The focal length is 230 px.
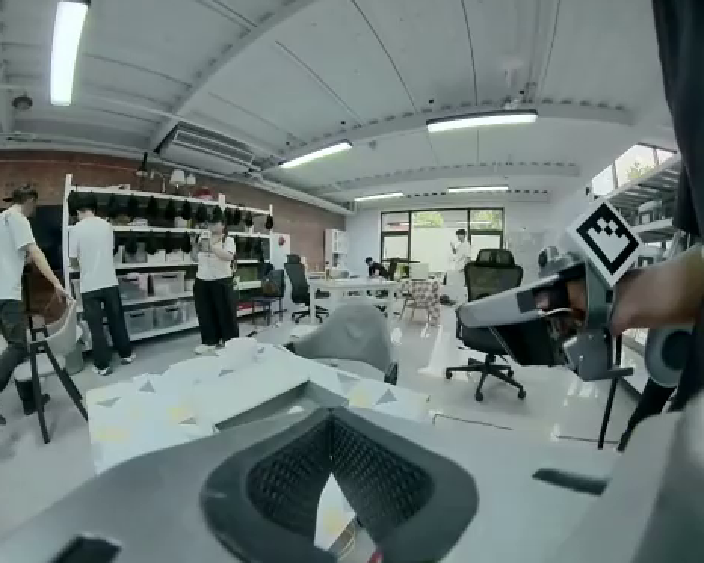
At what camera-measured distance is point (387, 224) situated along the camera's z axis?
5824 millimetres

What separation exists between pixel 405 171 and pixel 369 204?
1.42 m

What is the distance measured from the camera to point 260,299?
3458 millimetres

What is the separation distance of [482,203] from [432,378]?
208.81 inches

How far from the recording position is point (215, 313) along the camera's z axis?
2306 mm

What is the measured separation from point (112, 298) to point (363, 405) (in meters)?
2.49

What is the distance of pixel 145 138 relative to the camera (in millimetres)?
2232

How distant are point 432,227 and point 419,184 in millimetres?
1268

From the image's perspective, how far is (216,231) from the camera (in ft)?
7.04

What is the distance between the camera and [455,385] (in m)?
1.80

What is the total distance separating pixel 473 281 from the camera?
2.06 m

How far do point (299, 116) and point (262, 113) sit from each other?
1.639ft

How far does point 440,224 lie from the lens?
18.710ft

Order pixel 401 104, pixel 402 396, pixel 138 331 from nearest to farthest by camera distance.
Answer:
1. pixel 402 396
2. pixel 138 331
3. pixel 401 104

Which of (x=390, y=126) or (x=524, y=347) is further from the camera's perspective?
(x=390, y=126)

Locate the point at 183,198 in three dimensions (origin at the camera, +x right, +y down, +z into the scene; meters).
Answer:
(-2.130, -1.113, 2.411)

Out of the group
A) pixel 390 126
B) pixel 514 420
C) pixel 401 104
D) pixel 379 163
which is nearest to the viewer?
pixel 514 420

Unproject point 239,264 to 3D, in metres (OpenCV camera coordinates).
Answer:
(-1.846, -0.293, 3.492)

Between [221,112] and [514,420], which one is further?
[221,112]

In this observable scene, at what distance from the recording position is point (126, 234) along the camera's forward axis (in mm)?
1868

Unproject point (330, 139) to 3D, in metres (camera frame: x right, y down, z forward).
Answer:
(-0.297, -2.197, 3.233)

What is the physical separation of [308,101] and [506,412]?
366.9cm

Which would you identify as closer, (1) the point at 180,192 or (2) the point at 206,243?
(2) the point at 206,243
